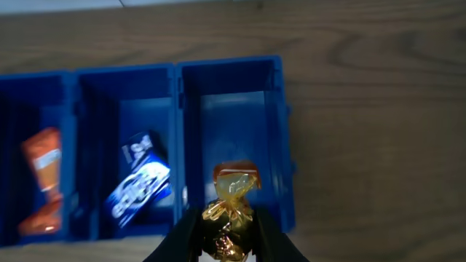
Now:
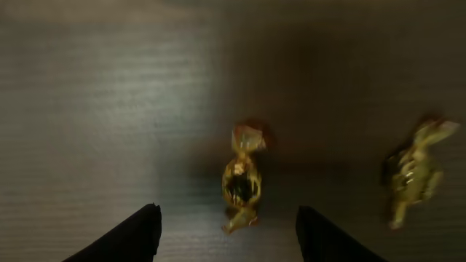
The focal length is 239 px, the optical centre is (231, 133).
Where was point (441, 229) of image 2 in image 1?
out of view
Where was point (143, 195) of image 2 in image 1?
out of view
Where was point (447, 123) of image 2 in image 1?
out of view
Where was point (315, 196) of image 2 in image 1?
out of view
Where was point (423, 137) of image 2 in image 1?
out of view
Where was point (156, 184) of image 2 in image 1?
out of view
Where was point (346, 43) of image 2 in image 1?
out of view
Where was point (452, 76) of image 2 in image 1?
out of view
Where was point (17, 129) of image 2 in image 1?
out of view
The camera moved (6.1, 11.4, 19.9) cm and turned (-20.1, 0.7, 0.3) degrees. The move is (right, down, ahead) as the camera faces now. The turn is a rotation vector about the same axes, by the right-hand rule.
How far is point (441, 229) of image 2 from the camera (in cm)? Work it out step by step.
Match in image 1: out of view, so can't triangulate
Depth ≈ 12.4 cm
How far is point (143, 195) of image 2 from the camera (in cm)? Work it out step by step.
Match in image 1: out of view, so can't triangulate
Depth ≈ 12.2 cm
